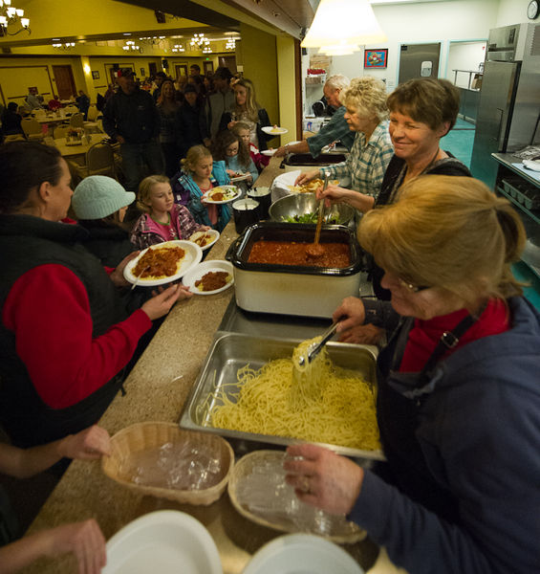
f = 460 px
I want to know how far the large serving spoon in pan near (316, 246) is from the white dinner plate near (162, 546). Tell me briefly.
3.0 ft
what's the gap in depth from the white dinner plate near (162, 546) to the large serving spoon in pan near (316, 246)
Tell me briefly.
Roughly 2.0 ft.
Estimate depth: the man wearing baseball cap near (134, 128). Tell me briefly.
Approximately 13.3 ft.
What's the depth to the metal serving tray near (258, 356)? Tell me briefly.
That's 4.1 ft.
Which is nearer in depth, pixel (97, 449) or pixel (293, 52)? Tell me briefly.
Pixel (97, 449), it seems.
